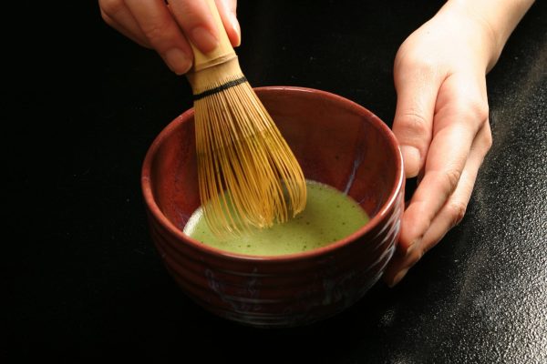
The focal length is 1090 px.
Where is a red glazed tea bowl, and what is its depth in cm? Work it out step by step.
Location: (294, 276)
Endpoints: (165, 265), (400, 163)
Size in pixels = sqrt((400 - 165)^2 + (265 - 163)^2) = 256 px
Actual size: about 12.2 cm
Depth = focal length * actual size / size in pixels = 1090 * 12.2 / 256 = 51.9 cm
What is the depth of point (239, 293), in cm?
49.8
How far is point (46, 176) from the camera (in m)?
0.649
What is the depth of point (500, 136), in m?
0.673
